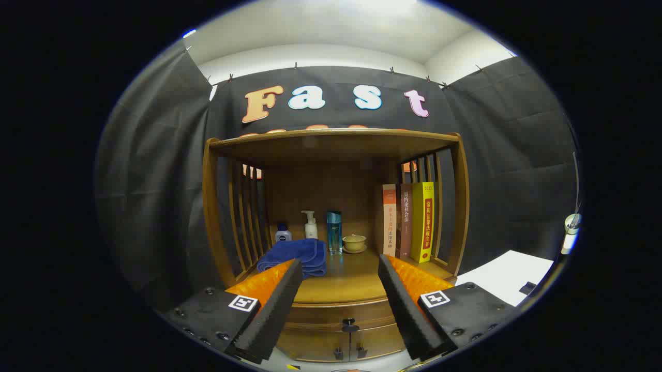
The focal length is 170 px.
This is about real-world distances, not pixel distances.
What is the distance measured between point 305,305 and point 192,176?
3.319ft

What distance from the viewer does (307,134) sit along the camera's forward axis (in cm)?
29.1

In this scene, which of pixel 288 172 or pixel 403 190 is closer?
pixel 403 190

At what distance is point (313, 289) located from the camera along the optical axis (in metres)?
0.342

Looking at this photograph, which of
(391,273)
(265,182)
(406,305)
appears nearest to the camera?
(406,305)

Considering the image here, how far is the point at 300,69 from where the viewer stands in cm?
86.5

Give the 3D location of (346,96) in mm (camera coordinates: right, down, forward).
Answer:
(72, -704, 908)

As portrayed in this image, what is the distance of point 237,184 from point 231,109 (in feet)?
2.859

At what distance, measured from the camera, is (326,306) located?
0.272 m

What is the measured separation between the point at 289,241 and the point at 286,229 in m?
0.092

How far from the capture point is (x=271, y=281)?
0.323 feet

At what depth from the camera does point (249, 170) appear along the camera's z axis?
0.485 m

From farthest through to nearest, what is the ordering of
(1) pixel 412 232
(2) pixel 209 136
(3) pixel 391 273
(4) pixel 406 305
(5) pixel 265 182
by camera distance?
(2) pixel 209 136, (5) pixel 265 182, (1) pixel 412 232, (3) pixel 391 273, (4) pixel 406 305

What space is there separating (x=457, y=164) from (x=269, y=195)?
0.630 m

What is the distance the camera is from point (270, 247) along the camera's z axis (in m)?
0.593

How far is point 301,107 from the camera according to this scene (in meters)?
0.893

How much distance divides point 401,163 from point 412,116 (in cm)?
60.2

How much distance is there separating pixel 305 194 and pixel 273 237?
239mm

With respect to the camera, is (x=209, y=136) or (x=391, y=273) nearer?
(x=391, y=273)

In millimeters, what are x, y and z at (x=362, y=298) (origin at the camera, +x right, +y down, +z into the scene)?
(58, 260, 291)

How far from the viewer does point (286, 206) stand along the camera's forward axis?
2.063ft

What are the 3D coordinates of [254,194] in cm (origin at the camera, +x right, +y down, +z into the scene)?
(-26.6, 0.6, 51.5)

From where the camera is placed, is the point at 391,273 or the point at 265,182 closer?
the point at 391,273
